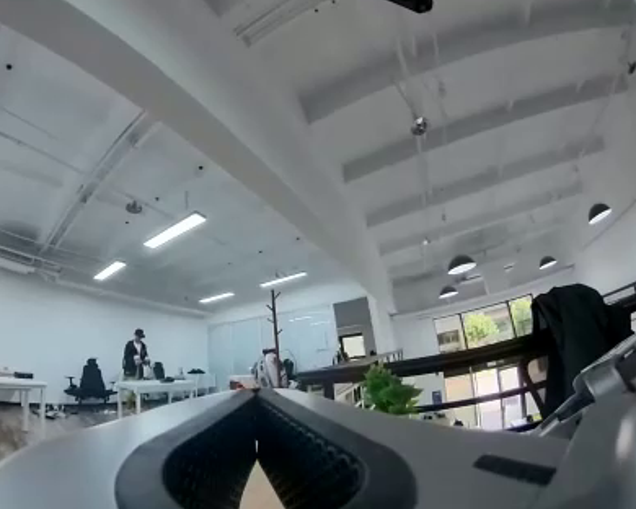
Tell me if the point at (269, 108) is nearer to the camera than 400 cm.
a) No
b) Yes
b) Yes
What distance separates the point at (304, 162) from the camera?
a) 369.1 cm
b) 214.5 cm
b) 214.5 cm
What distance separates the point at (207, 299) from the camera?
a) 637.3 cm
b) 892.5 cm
a) 637.3 cm
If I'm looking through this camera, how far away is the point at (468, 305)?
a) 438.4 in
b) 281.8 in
b) 281.8 in
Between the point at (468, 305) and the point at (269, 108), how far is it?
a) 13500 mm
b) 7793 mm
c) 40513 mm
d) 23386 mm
b) 7793 mm
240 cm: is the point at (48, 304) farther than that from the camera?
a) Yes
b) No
a) Yes
